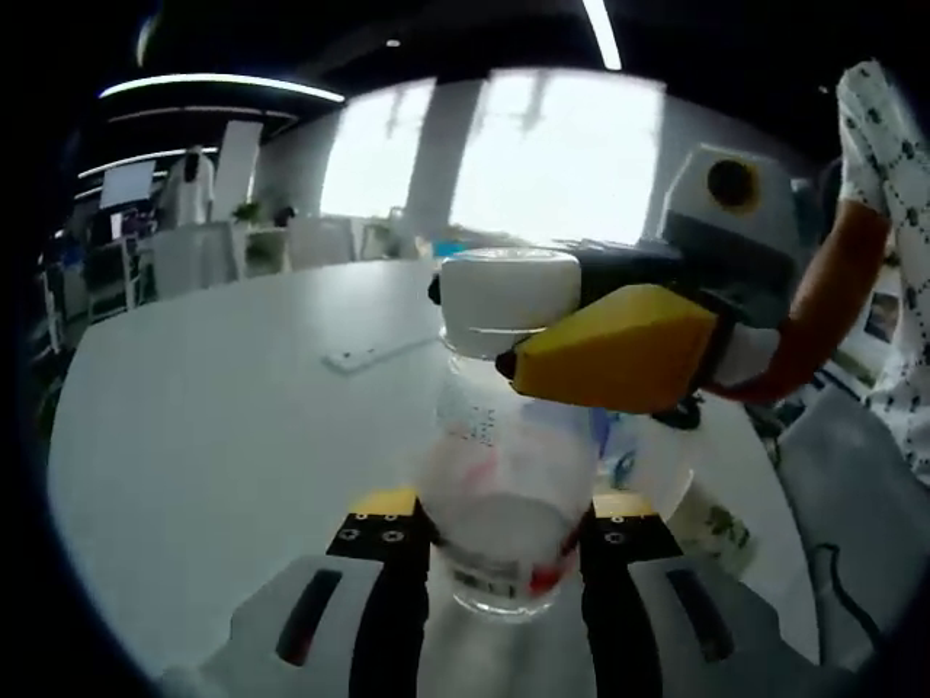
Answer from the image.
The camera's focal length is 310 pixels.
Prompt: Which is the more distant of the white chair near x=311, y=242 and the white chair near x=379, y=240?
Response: The white chair near x=379, y=240.

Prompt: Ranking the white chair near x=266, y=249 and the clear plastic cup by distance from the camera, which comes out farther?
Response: The white chair.

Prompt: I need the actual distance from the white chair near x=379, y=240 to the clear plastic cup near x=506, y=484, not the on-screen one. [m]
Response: Approx. 3.11 m.

